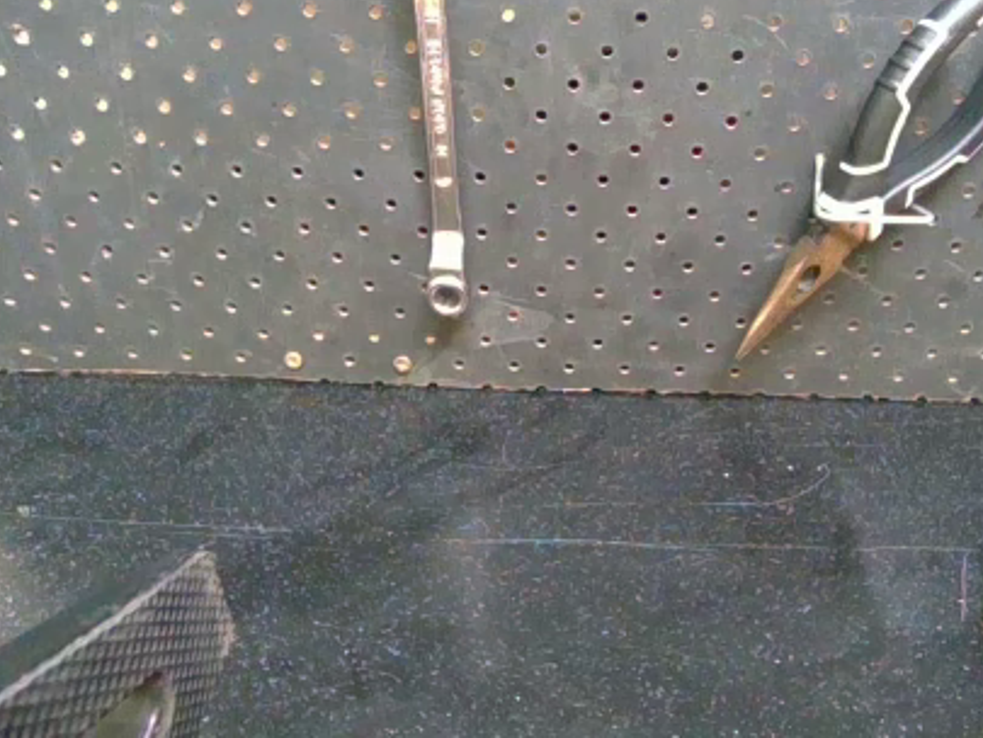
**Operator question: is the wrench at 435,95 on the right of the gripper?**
no

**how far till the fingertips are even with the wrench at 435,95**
24.9 centimetres

